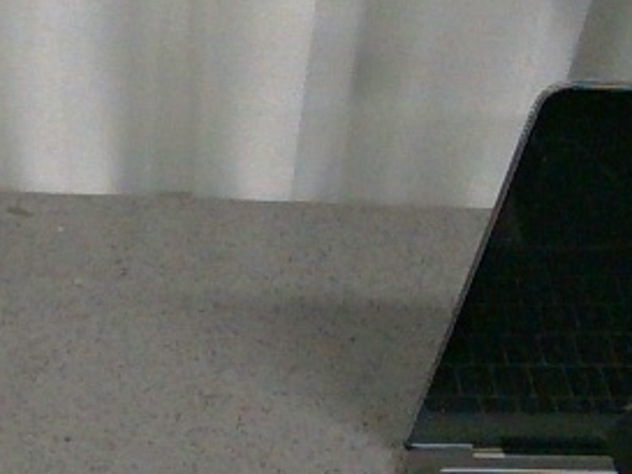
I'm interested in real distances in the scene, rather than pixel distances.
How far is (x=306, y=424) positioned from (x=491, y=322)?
126 millimetres

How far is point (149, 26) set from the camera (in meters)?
0.566

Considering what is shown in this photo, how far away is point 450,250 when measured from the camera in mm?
622

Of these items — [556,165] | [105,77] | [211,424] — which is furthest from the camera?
[105,77]

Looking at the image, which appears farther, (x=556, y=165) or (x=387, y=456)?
(x=387, y=456)

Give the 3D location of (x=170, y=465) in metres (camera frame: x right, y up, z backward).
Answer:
(-0.067, -0.106, -0.423)

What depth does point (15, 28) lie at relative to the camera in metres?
0.550

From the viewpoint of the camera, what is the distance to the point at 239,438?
44.6 centimetres

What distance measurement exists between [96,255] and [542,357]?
279 mm

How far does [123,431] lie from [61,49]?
251 millimetres

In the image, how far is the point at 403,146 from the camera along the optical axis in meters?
0.646

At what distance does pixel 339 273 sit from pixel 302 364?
0.094m

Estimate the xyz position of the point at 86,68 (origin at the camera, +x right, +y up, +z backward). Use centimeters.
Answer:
(-14.4, 10.7, -56.9)

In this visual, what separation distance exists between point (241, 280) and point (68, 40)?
18.3cm

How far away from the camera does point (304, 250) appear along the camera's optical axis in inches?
23.47

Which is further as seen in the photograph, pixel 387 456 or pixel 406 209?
pixel 406 209

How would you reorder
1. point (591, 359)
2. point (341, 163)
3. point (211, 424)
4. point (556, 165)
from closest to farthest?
point (556, 165), point (591, 359), point (211, 424), point (341, 163)

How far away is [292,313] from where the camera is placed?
53.6cm

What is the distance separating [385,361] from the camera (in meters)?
0.512

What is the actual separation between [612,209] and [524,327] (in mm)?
60

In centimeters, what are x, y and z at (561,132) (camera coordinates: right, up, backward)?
(7.9, 3.4, -32.2)

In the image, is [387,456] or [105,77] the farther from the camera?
[105,77]

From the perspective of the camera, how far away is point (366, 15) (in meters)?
0.586
